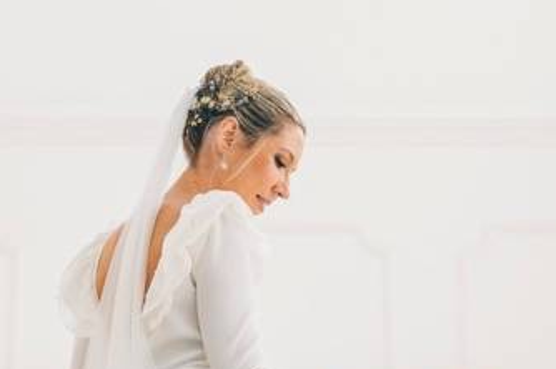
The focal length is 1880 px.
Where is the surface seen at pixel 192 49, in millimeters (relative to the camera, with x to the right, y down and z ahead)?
(-361, -571, 7924)

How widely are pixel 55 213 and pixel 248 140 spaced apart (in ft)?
13.2

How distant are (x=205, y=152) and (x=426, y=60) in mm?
4160

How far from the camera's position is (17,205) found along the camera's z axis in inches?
306

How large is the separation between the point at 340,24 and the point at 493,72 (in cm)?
67

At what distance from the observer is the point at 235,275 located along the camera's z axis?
350 centimetres

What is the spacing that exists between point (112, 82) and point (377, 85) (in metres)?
1.11

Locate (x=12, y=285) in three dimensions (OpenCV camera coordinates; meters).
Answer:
(-1.09, 0.41, 7.66)

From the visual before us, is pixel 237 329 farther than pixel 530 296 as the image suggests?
No

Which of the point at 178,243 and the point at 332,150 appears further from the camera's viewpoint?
the point at 332,150

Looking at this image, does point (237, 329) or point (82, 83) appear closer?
point (237, 329)

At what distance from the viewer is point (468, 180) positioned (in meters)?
7.83

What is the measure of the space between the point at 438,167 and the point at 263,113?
4.04 metres

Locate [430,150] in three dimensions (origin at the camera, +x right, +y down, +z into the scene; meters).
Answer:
(0.63, -0.14, 7.84)

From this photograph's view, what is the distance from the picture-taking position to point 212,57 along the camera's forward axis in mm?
7933

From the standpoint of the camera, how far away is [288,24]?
26.1 ft

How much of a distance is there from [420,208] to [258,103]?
3998 millimetres

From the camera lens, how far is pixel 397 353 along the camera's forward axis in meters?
7.63

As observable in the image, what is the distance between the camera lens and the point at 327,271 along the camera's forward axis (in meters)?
7.73

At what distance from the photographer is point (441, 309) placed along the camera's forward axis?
7696 mm

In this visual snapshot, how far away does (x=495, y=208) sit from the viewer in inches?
307
